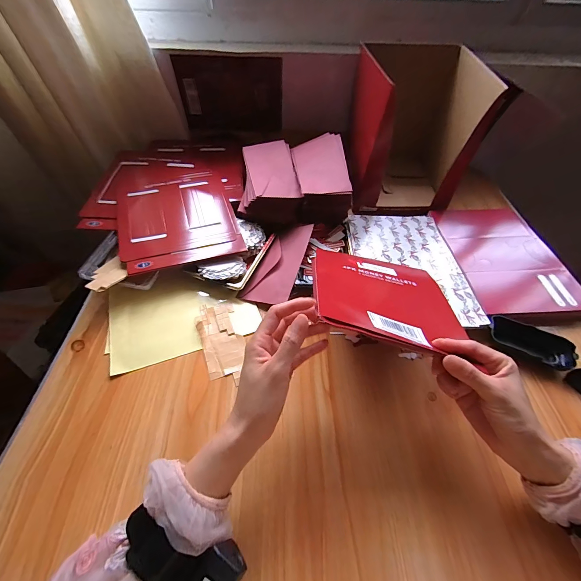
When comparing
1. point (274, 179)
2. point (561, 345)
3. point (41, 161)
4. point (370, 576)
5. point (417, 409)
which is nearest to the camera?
point (370, 576)

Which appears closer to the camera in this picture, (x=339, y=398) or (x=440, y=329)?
(x=440, y=329)

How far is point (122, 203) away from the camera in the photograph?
57.3 cm

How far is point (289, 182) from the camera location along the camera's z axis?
0.572 meters

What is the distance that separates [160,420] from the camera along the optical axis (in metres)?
0.372

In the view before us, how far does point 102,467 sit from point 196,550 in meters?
0.175

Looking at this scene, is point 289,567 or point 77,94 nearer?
point 289,567

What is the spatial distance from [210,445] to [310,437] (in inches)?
5.55

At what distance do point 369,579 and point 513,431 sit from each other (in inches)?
7.92

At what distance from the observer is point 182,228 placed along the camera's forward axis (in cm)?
53.8

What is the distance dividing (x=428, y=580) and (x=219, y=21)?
96.7 centimetres

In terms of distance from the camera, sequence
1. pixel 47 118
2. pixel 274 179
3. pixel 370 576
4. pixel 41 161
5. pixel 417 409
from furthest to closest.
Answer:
pixel 41 161, pixel 47 118, pixel 274 179, pixel 417 409, pixel 370 576

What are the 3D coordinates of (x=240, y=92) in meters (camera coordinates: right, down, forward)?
(-0.115, -0.456, 0.679)

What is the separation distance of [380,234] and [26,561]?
63.7cm

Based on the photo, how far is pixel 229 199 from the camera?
59.3cm

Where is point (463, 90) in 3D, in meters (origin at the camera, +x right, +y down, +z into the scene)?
(0.342, -0.396, 0.583)

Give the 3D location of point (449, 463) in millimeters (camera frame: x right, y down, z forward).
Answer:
(188, 205, 349)

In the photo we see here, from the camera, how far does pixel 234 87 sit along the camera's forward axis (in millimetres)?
674

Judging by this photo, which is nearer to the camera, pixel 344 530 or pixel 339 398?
pixel 344 530

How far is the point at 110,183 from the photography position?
608 mm

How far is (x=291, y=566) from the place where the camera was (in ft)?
0.956

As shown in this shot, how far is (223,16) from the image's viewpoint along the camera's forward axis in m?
0.625

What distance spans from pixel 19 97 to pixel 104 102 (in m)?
0.152
